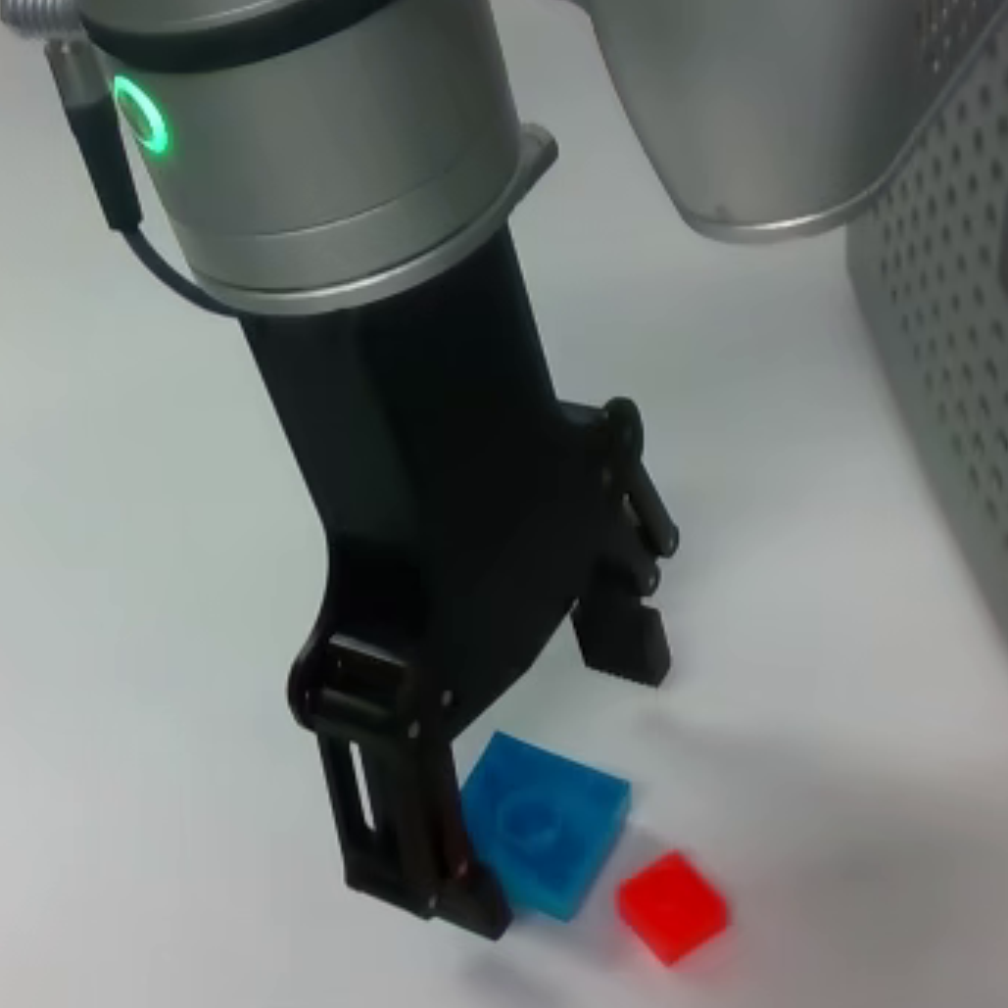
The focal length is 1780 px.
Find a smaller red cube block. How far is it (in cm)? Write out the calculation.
Position in the image: (668, 906)
Edges: (637, 935), (708, 879)
Span in pixels = √((708 − 637)² + (935 − 879)²) = 90 px
True span ≈ 1.8 cm
Depth = focal length × true span ÷ span in pixels = 1780 × 1.8 ÷ 90 = 35.6 cm
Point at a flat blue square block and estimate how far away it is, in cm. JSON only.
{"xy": [542, 830], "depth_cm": 36.9}
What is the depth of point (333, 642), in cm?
30.4
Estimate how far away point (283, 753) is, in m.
0.406
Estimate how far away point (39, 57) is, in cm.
64.4
